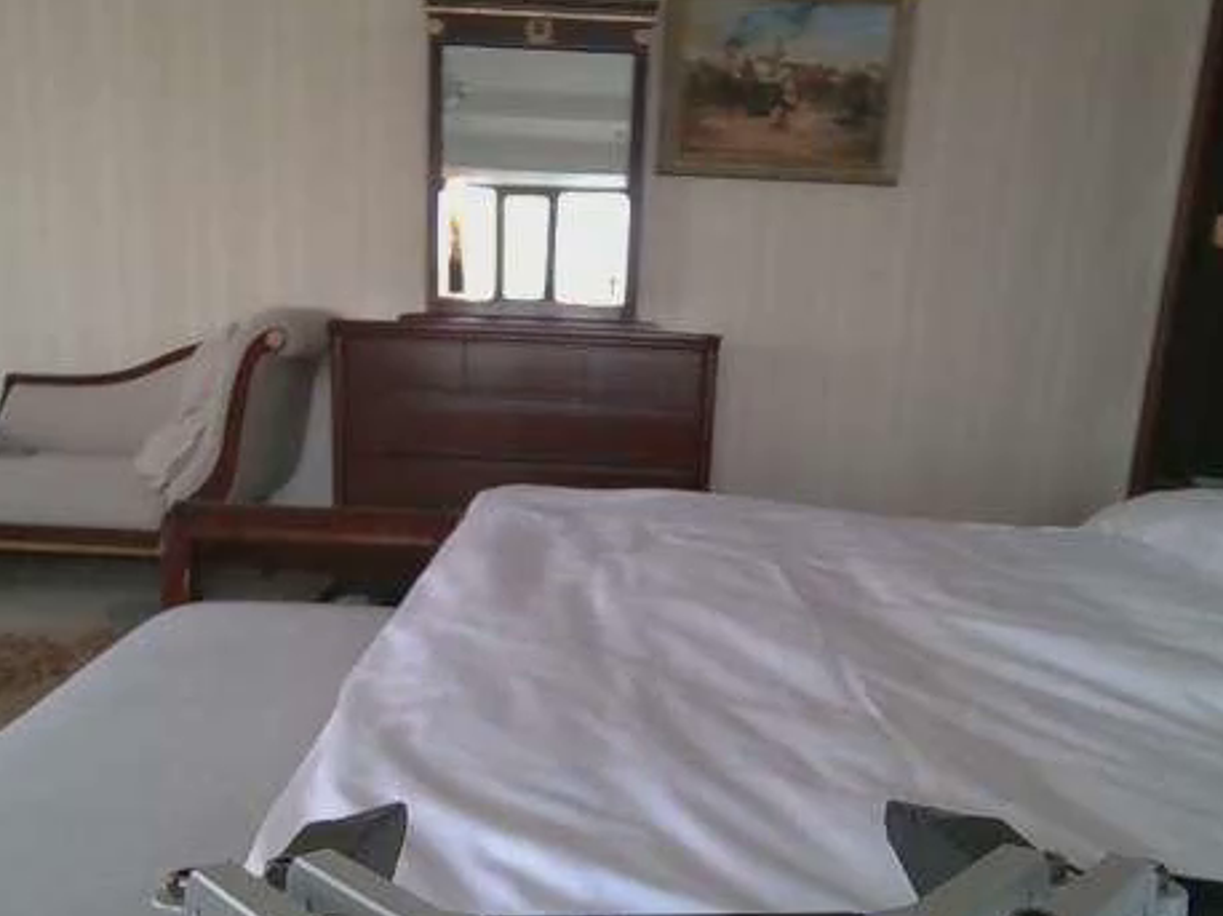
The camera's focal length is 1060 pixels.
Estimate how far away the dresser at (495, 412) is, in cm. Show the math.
Real span ≈ 112.7 cm
Edge pixels: (335, 412), (711, 412)
Span in the image = 711 − 335 = 376 px
Depth = focal length × real span ÷ span in the image = 1060 × 112.7 ÷ 376 = 317.7 cm
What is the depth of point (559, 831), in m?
0.608
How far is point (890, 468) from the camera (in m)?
3.689
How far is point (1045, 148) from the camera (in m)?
3.446
